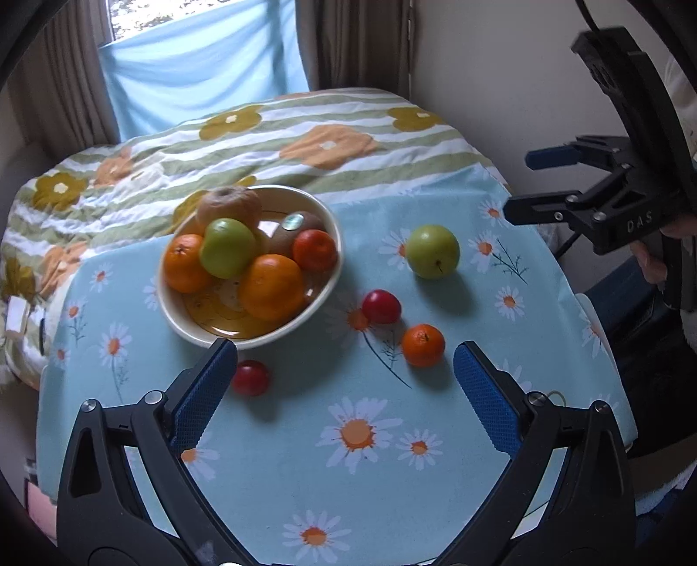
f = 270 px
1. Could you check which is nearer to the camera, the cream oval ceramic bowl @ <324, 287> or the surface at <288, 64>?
cream oval ceramic bowl @ <324, 287>
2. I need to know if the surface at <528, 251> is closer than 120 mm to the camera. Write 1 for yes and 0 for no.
0
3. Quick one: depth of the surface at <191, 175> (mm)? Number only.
711
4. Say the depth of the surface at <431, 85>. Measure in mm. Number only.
1025
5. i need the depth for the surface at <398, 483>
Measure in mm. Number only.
156
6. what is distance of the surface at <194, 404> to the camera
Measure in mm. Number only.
69
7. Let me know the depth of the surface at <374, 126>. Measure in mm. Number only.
836
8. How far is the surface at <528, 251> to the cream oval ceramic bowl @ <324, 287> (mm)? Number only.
262
